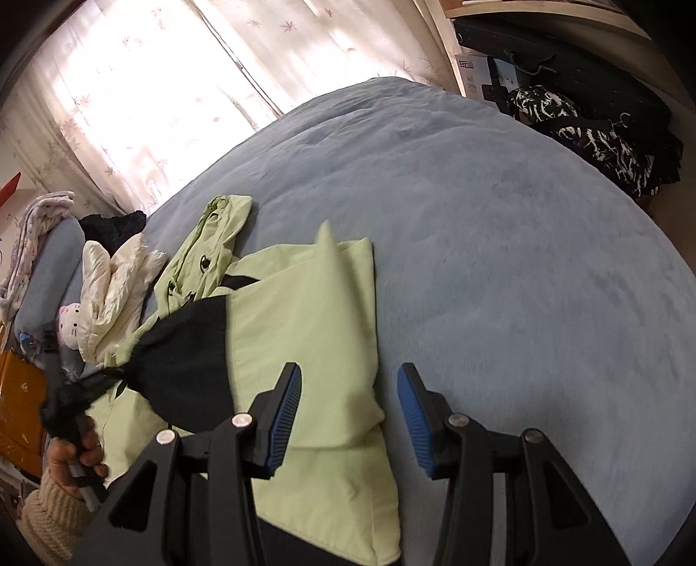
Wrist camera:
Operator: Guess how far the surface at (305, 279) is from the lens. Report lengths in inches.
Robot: 11.3 inches
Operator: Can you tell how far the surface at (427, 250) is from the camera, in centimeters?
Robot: 25.4 centimeters
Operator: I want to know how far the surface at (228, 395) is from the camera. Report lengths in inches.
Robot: 9.7 inches
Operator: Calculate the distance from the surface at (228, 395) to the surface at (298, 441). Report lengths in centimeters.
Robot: 10.9 centimeters
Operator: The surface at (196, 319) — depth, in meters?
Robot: 0.319 meters
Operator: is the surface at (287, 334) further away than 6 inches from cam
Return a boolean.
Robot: true
